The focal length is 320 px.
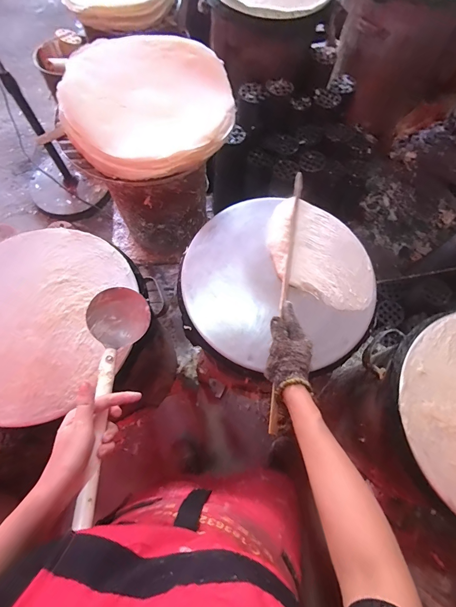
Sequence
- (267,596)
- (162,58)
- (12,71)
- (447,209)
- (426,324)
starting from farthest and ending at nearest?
(12,71), (447,209), (162,58), (426,324), (267,596)

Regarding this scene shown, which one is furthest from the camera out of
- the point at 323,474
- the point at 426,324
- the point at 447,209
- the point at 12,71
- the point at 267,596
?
the point at 12,71

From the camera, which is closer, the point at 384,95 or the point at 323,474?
the point at 323,474

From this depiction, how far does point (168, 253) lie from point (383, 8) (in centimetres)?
105.1

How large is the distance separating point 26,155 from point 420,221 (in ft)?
6.852

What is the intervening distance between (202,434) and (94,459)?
90.7 centimetres

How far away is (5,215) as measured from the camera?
5.127ft

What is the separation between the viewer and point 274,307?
1.956ft

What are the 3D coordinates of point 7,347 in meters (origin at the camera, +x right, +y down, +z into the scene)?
(-0.398, 0.080, 0.570)

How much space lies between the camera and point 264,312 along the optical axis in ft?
1.952

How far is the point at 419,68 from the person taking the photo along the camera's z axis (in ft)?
4.098

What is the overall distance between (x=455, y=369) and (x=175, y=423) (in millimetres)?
1045

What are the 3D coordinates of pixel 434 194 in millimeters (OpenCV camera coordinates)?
(972, -514, 1487)

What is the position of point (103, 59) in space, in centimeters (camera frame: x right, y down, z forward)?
(-28.5, -56.2, 72.8)

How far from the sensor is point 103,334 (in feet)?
1.662

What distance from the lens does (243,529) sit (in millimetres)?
435

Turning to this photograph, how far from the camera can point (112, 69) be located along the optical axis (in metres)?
0.732

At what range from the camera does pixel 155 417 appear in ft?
4.464

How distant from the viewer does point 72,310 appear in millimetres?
587

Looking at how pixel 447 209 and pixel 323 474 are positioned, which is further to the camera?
pixel 447 209

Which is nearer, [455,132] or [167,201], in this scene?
[167,201]

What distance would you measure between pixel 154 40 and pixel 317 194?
711 mm

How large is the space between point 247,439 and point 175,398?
341 millimetres
